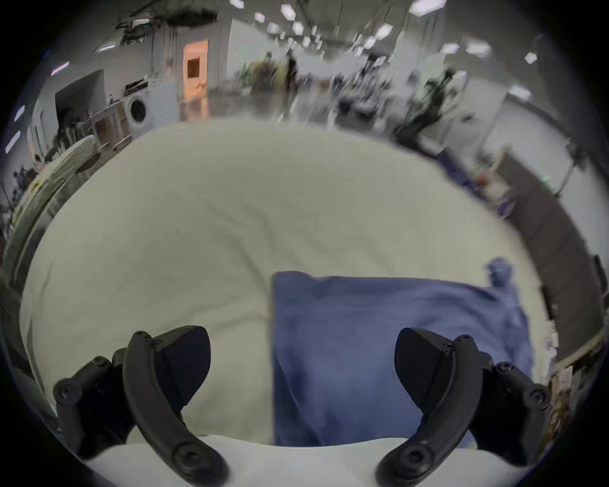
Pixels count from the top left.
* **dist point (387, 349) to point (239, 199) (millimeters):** 280
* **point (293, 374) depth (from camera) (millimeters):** 135
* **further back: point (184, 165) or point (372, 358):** point (184, 165)
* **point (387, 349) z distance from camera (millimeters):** 154
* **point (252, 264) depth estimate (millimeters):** 199
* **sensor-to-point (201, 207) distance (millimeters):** 245
